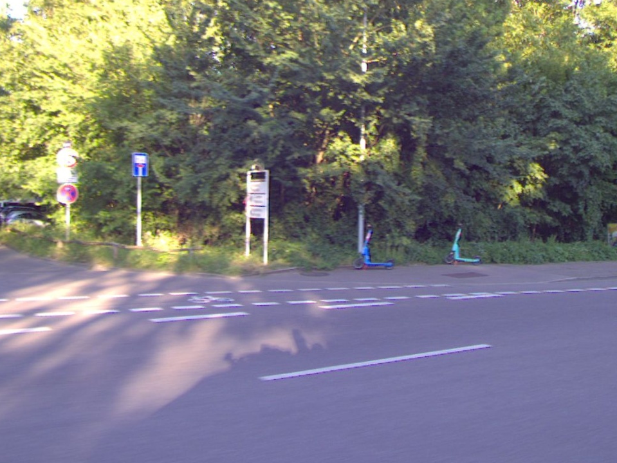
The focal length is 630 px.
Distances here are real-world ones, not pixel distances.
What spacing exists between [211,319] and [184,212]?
14.5 m

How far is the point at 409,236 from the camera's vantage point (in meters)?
20.7

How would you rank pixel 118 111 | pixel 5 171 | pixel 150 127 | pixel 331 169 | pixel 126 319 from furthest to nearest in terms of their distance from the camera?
pixel 5 171 > pixel 118 111 > pixel 150 127 > pixel 331 169 > pixel 126 319

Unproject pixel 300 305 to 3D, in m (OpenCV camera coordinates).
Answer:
(-0.15, 1.17, 10.48)

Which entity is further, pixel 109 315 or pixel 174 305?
pixel 174 305

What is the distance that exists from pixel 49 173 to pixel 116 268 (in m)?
8.20

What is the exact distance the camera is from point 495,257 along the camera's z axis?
20571mm

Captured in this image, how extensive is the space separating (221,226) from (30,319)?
10436mm

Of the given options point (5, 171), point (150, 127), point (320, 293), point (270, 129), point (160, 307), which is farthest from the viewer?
point (5, 171)

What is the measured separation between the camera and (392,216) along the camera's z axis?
777 inches

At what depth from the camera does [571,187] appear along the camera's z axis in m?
24.6

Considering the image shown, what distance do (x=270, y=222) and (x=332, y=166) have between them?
8.28ft

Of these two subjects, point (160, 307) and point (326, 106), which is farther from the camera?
point (326, 106)

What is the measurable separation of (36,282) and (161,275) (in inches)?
112

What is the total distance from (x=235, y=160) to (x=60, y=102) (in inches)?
329

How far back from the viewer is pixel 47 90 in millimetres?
23395

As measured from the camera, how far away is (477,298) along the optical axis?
11.7m

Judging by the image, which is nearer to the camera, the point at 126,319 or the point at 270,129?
the point at 126,319

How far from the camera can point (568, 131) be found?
23.5 metres

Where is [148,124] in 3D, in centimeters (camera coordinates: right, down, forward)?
(-531, -341, 2072)

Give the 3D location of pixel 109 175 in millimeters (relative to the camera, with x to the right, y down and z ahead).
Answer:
(-6807, -1838, 21439)

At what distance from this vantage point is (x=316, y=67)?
621 inches

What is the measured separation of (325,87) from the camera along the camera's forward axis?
17557mm
